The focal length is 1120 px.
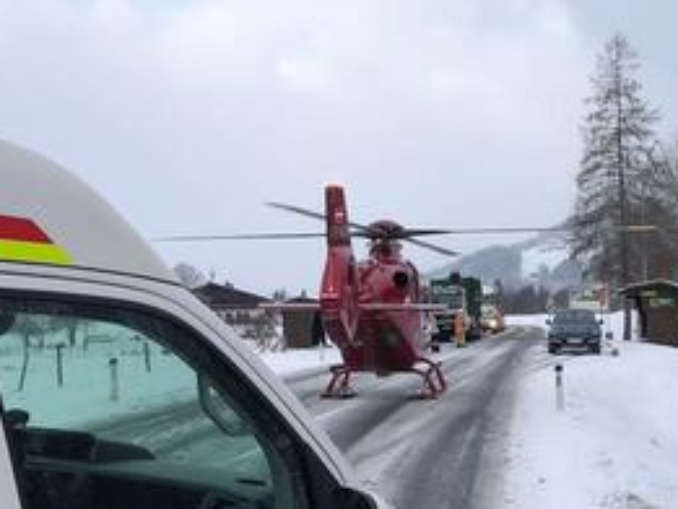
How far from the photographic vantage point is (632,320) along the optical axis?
2545 inches

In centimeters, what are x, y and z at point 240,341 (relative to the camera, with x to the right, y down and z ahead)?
(-24, 21, 271)

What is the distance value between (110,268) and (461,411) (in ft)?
61.8

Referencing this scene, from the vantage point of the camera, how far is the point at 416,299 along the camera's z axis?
83.8 ft

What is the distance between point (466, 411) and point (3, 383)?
19116 mm

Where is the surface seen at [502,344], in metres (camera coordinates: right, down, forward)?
(8.10, 4.46, 55.00)

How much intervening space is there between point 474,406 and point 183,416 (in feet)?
64.0

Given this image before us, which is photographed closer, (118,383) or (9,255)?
(9,255)

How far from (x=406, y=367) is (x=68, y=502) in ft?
72.6

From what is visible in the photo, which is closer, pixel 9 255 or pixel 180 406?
pixel 9 255

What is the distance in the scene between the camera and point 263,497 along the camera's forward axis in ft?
9.02

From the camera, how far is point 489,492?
12.2 metres

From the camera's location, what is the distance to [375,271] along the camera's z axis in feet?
78.1

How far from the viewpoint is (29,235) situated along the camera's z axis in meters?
2.26

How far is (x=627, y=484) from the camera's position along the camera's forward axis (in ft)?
43.0

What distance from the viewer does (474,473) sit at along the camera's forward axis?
13413 mm

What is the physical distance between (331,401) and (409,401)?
1.65 m

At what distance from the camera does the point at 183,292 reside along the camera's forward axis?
2.59 metres

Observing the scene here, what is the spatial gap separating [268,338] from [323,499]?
135ft

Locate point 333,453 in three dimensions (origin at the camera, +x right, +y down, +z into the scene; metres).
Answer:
(-0.01, 0.52, 2.89)
